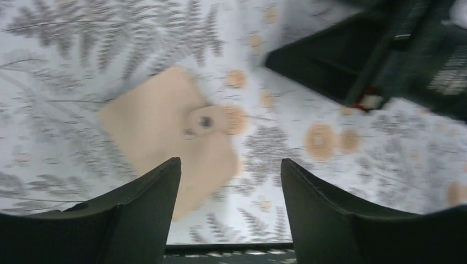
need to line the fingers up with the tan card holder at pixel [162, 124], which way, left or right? Left, judging by the image.
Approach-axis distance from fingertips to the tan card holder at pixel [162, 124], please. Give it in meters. Roughly 0.047 metres.
